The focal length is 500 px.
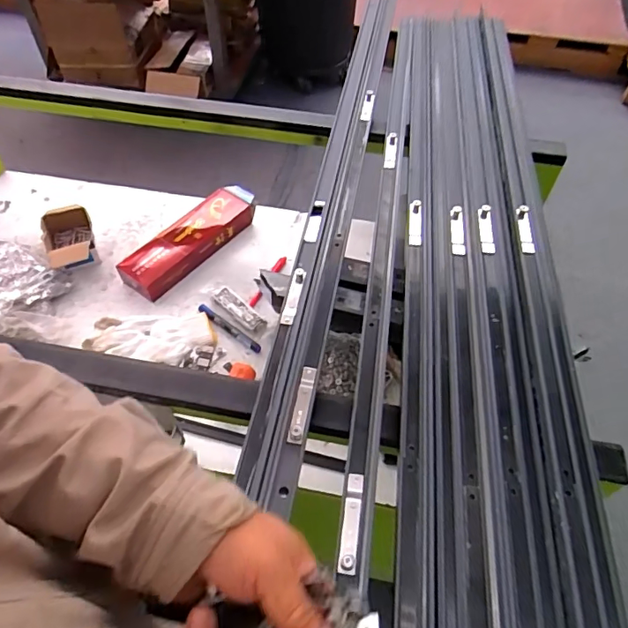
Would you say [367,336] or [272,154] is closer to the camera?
[367,336]

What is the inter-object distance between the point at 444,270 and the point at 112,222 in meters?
0.765

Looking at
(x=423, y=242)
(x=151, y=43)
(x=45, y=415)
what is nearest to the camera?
(x=45, y=415)

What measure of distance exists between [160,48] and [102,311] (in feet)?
6.090

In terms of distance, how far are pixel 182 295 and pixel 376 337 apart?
501 millimetres

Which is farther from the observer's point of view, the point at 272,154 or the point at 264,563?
the point at 272,154

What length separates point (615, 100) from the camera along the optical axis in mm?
2256

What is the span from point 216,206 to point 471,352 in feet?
2.223

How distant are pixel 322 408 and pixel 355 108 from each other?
0.545 meters

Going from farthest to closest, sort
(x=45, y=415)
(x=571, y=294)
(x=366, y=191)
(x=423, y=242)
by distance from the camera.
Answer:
(x=571, y=294)
(x=366, y=191)
(x=423, y=242)
(x=45, y=415)

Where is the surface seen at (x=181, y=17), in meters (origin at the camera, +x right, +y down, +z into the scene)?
(-0.637, -1.423, 2.387)

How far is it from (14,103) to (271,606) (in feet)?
3.478

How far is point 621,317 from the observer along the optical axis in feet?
5.483

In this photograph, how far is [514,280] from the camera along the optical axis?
58.4cm

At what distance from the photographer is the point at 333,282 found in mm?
625

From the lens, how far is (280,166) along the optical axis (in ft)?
6.787

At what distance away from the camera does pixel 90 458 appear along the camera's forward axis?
30.4cm

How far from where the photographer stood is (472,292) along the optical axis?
23.06 inches

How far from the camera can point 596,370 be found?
1469mm

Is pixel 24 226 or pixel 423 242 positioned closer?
pixel 423 242

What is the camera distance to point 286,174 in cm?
208.0

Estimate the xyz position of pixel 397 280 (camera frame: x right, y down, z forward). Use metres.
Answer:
(0.135, -0.054, 0.808)

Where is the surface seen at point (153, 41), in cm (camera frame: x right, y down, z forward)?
(-76.6, -129.5, 236.9)
